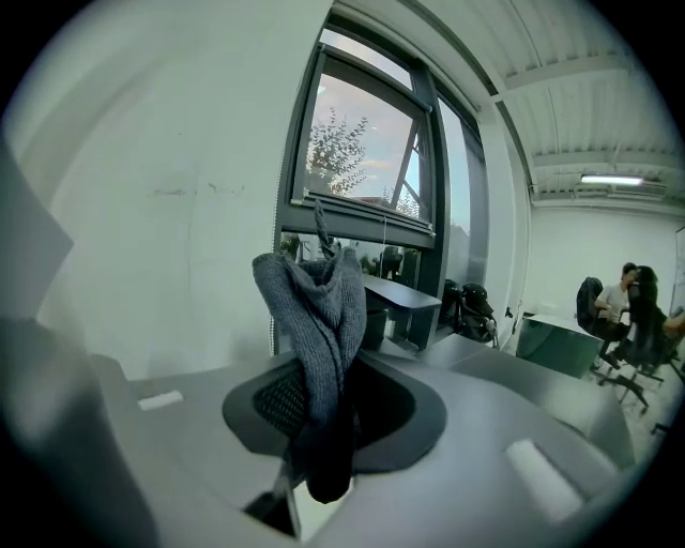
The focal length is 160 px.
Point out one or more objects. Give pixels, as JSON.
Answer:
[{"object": "tall dark-framed window", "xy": [359, 139]}, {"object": "ceiling tube light", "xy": [621, 180]}]

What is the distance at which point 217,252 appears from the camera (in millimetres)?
158

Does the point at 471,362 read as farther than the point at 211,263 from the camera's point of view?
Yes

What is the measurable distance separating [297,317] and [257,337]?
0.151 m

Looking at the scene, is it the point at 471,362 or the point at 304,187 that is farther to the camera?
the point at 304,187

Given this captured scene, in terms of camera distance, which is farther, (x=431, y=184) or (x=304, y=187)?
(x=431, y=184)

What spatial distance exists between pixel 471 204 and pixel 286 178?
4.877 ft

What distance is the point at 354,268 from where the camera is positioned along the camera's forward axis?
0.097m

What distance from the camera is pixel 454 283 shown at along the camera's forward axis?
1.111 m

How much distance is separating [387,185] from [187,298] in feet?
2.489

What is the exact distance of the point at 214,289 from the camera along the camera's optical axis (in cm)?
16.0

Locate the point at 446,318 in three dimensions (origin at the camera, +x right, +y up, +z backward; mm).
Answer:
(867, -393, -1121)

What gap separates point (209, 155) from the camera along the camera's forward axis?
13.6cm

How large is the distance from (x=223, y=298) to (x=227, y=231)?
77 millimetres

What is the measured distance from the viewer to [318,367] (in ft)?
0.239

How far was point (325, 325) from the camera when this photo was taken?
3.28 inches

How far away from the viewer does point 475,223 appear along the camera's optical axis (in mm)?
1147

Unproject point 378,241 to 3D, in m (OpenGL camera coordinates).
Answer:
(0.157, 0.109, -0.618)
